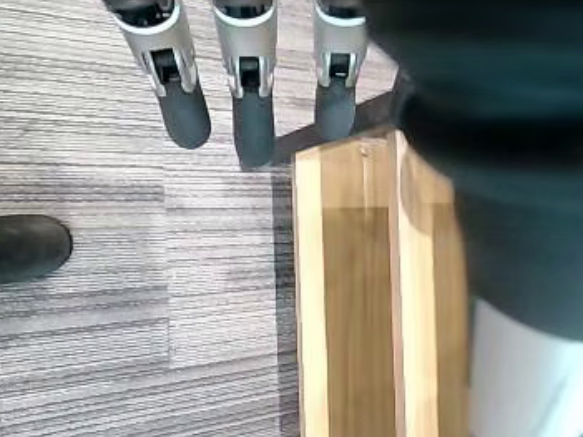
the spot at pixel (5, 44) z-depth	49.4 centimeters
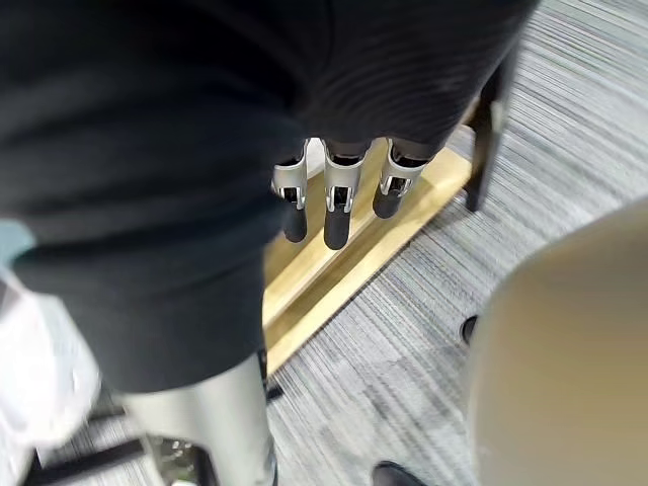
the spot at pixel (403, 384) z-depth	53.2 centimeters
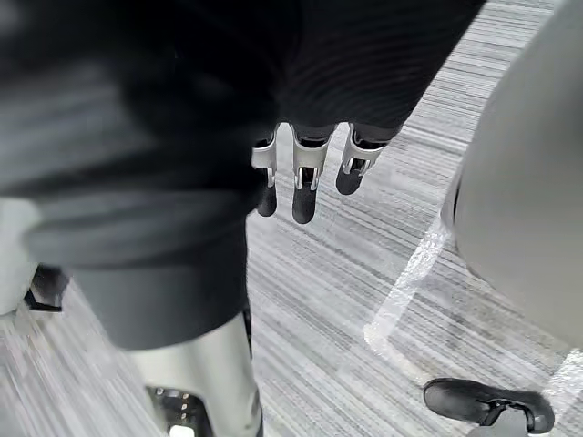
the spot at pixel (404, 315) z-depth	51.1 centimeters
